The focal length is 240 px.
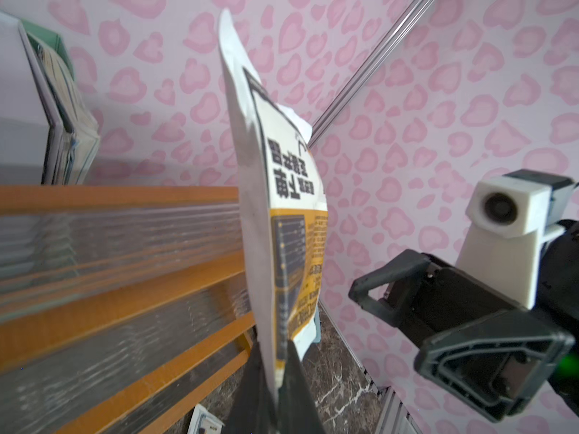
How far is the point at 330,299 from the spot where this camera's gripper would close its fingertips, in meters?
0.804

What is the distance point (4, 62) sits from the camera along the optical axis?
0.724ft

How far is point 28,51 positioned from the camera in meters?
0.249

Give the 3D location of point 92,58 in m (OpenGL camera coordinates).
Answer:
(-0.295, 0.223, -0.342)

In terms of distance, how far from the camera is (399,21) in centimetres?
67.8

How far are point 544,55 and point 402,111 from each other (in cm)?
28.5

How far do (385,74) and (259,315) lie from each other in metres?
0.832

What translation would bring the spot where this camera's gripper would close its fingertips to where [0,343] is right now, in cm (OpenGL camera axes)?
(-12.7, -0.5, -0.8)

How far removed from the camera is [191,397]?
0.374m

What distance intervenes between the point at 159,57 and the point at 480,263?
50.9 cm

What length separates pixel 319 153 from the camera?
2.785 feet

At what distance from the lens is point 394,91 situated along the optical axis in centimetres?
72.1

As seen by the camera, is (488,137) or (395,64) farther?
(395,64)

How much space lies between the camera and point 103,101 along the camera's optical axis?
39.0 cm

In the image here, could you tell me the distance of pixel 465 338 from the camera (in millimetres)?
142

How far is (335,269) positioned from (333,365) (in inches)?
10.95

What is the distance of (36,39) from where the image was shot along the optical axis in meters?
0.278

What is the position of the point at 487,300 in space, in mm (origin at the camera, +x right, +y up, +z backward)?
(138, -54, -181)

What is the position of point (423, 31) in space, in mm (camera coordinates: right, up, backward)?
(358, 467, -677)

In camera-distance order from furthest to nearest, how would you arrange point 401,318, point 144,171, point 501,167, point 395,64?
1. point 395,64
2. point 501,167
3. point 144,171
4. point 401,318

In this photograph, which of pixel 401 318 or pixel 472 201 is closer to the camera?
pixel 472 201

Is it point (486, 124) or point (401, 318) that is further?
point (486, 124)

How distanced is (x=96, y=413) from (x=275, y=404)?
0.813 ft

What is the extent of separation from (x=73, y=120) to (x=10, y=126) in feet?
0.162

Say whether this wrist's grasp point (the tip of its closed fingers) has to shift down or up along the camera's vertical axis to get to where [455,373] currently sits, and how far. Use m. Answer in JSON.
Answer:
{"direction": "down", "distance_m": 0.038}

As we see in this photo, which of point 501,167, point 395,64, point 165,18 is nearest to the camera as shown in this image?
point 165,18

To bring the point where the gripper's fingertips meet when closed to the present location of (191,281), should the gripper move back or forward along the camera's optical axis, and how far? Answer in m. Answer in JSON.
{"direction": "forward", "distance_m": 0.093}
